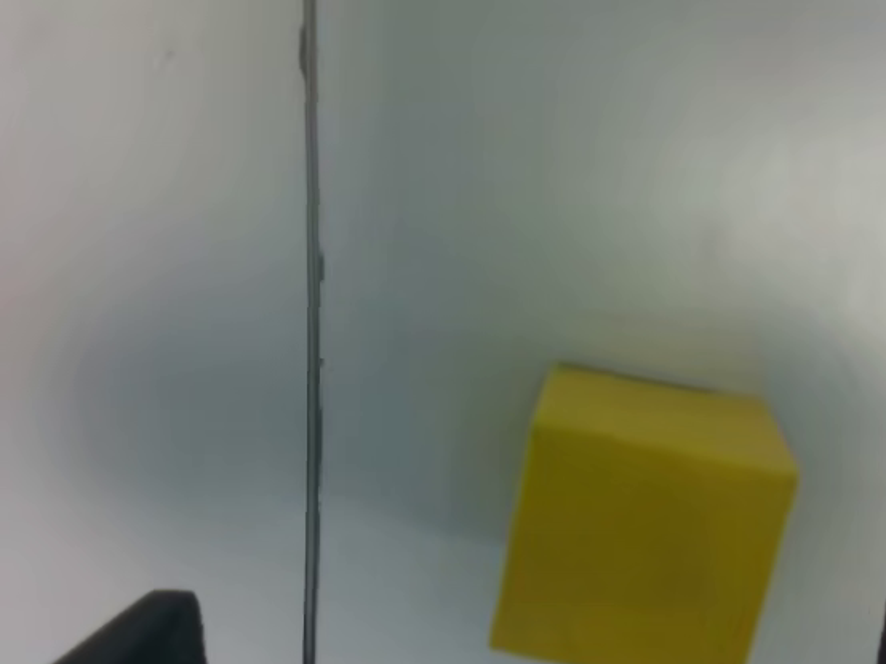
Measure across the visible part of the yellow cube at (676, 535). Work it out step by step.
Physical span ≈ 4.0 cm
Edge pixels: (519, 499), (774, 558)
Apparent span = √((774 − 519)² + (558 − 499)²) = 262 px
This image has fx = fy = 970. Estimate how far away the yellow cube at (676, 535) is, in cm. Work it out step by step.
Depth = focal length × physical span / apparent span = 970 × 4.0 / 262 = 14.8 cm
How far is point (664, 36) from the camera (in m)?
0.166
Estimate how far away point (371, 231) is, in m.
0.181
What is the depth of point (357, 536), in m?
0.198
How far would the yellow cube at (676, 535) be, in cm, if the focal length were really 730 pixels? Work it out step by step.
Depth = focal length × physical span / apparent span = 730 × 4.0 / 262 = 11.1 cm
